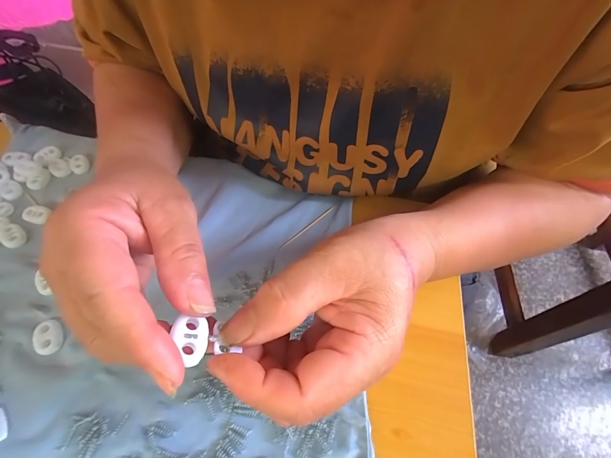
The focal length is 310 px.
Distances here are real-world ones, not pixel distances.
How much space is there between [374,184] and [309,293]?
0.15 metres

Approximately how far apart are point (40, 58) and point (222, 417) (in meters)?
0.73

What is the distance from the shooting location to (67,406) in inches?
7.09

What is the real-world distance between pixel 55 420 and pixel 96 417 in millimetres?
23

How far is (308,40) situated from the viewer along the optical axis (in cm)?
19.7

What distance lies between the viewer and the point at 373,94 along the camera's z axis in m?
0.19

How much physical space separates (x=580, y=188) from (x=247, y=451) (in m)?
0.29

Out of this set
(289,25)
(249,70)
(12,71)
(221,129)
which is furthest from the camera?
(12,71)

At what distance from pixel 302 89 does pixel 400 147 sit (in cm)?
8.1

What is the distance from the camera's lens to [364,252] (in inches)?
5.69

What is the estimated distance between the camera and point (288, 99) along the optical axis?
224 mm

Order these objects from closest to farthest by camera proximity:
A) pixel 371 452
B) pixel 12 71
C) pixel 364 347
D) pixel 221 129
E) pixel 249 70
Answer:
pixel 364 347 < pixel 371 452 < pixel 249 70 < pixel 221 129 < pixel 12 71

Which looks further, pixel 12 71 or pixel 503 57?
pixel 12 71

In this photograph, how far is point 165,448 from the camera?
17.2 centimetres

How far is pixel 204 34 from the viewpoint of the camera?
21.8cm

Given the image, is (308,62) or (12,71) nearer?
(308,62)

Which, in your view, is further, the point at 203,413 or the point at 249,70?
the point at 249,70

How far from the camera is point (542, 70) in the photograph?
0.17 meters

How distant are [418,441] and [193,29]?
1.004 feet

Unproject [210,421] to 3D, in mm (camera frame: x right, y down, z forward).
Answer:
(-56, 113, 181)

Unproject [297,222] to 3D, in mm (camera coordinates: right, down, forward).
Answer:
(-7, -6, 264)

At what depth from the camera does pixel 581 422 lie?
68.2cm

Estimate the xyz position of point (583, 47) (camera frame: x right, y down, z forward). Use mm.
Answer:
(142, -93, 157)
